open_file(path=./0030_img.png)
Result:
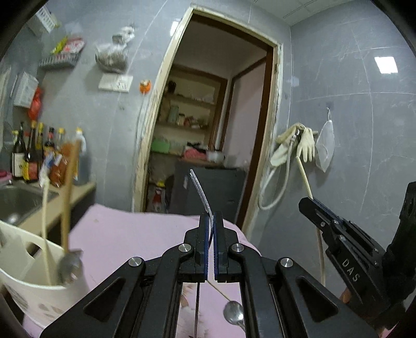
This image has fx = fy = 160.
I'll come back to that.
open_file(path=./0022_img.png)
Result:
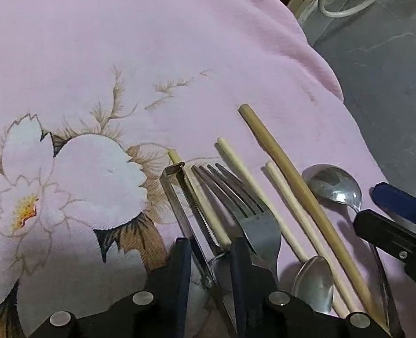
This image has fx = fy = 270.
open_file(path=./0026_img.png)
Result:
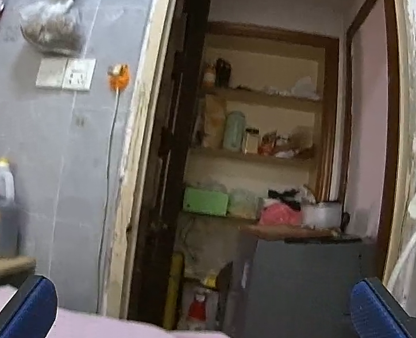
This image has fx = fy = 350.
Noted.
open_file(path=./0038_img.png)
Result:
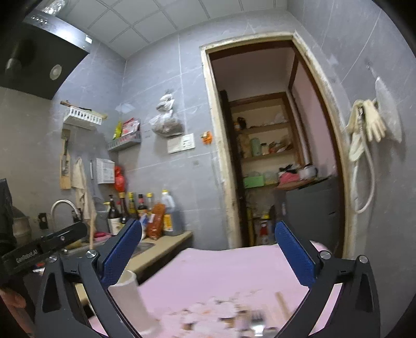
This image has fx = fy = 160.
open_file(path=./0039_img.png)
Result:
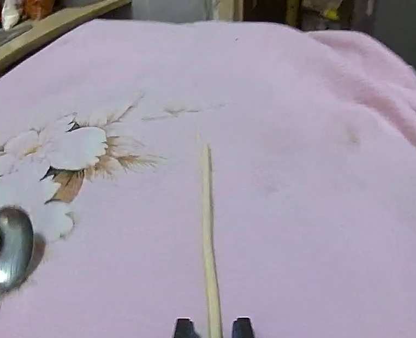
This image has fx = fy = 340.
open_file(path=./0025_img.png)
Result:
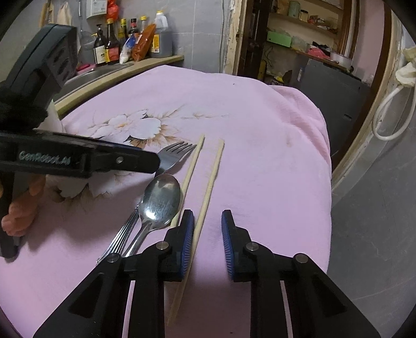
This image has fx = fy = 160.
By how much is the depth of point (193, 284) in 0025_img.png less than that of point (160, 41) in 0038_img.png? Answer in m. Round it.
0.9 m.
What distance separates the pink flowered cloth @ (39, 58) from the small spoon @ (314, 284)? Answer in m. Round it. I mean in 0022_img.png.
0.2 m.
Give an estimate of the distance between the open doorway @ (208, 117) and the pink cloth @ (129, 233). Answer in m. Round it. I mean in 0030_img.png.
2.1 m.
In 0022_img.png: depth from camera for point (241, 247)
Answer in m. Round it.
0.1 m.
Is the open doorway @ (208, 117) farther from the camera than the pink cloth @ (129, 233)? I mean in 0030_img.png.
Yes.
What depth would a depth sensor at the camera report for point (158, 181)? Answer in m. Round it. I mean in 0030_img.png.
2.0 m.
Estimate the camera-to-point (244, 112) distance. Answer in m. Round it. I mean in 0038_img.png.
2.1 m.
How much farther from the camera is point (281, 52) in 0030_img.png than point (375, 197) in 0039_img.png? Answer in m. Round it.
0.7 m.
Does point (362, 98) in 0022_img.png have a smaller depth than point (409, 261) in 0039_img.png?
No.
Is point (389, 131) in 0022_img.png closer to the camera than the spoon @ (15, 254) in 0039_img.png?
No.
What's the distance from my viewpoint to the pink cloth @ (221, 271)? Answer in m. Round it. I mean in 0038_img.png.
0.4 m.
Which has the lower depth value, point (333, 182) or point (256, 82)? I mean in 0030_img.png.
Point (333, 182).
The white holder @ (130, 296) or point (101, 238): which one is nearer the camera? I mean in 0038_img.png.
The white holder @ (130, 296).
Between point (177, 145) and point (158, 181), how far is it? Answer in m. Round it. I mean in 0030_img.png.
0.5 m.
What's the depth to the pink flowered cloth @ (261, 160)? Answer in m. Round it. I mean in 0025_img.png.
0.2 m.
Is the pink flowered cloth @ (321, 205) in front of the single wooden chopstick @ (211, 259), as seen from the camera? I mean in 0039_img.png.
No.
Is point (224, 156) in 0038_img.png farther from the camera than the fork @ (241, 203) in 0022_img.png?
Yes.
